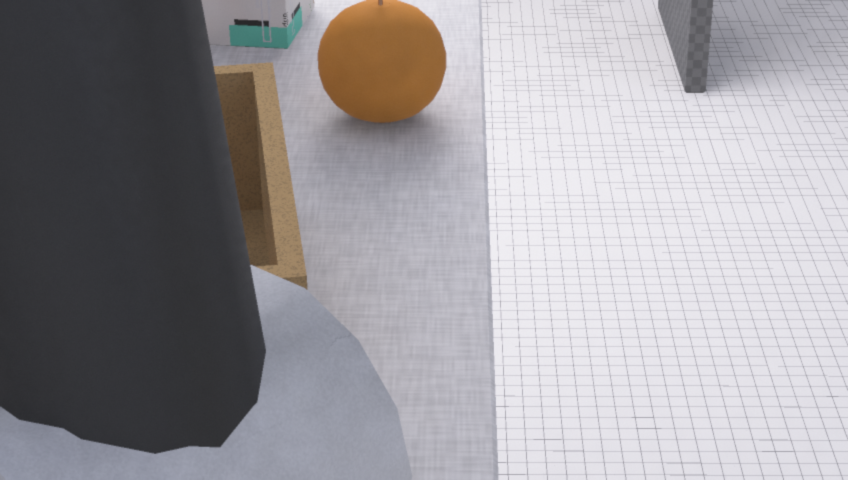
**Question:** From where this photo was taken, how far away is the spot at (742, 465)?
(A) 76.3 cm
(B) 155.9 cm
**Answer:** B

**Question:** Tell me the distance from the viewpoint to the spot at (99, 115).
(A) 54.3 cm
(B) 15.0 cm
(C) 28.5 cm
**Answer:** C

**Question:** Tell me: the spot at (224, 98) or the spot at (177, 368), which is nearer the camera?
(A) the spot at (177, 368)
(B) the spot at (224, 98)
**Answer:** A

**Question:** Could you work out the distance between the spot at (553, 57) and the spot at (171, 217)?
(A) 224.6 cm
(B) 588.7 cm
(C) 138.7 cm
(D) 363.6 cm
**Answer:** A

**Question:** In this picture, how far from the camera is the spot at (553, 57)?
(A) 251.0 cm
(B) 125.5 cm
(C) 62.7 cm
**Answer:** A

